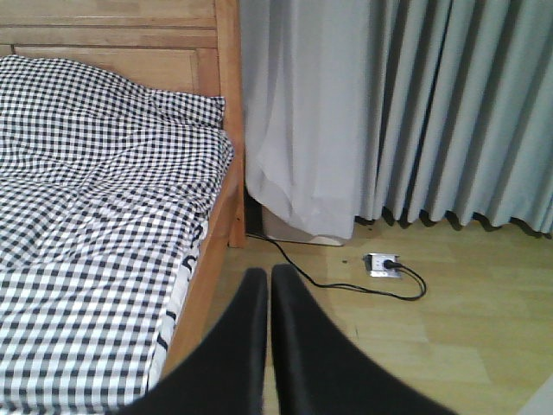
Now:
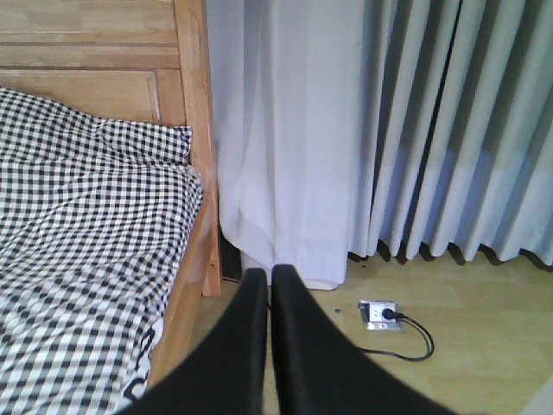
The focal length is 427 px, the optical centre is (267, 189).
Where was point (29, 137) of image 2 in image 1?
[98, 100]
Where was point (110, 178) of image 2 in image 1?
[161, 132]
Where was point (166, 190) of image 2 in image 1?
[205, 143]
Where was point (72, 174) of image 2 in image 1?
[132, 128]
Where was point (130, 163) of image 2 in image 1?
[176, 123]
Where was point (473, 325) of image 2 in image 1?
[463, 276]
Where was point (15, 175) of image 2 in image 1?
[89, 127]
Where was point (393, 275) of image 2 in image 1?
[395, 236]
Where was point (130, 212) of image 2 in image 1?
[178, 157]
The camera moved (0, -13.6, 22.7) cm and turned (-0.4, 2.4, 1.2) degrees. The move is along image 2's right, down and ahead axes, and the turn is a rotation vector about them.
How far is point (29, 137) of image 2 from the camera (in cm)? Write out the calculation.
In image 1: (98, 100)
Lens distortion: small
With the camera's turn undone = (98, 100) rotated by (0.4, -2.4, -1.2) degrees = (75, 99)
Disparity in x = 75 - 29 = 46 px
Pixels from centre = 75 - 267 = -192 px
Depth = (focal length · move right - pixels from centre · move ahead) / disparity = (427 · 0 - (-192) · 22.7) / 46 = (0 - (-4358.4)) / 46 = 4358.4 / 46 = 94.7 cm
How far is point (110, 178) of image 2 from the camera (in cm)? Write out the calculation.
In image 1: (161, 132)
Lens distortion: small
With the camera's turn undone = (161, 132) rotated by (0.4, -2.4, -1.2) degrees = (140, 131)
Disparity in y = 131 - 178 = -47 px
Pixels from centre = 131 - 189 = -58 px
Depth = (focal length · move down - pixels from centre · move ahead) / disparity = (427 · (-13.6) - (-58) · 22.7) / (-47) = (-5807.2 - (-1316.6)) / (-47) = -4490.6 / (-47) = 95.5 cm
